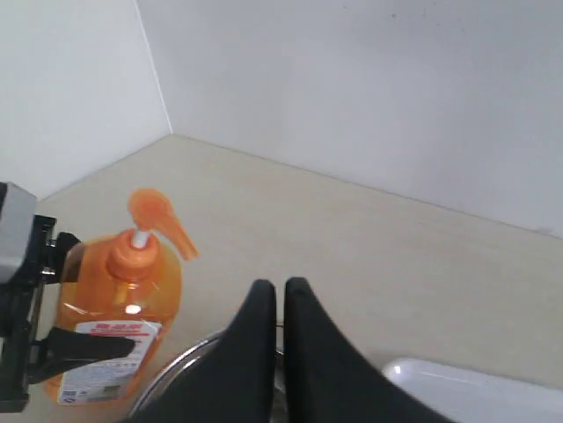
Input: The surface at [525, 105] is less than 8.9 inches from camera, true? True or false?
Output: false
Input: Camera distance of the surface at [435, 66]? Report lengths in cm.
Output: approximately 55.1 centimeters
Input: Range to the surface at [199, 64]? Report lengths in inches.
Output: approximately 33.6 inches
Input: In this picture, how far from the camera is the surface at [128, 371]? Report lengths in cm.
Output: approximately 39.8 centimeters
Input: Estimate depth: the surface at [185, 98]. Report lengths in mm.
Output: approximately 945 millimeters
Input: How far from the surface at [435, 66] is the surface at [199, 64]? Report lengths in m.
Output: approximately 0.476 meters
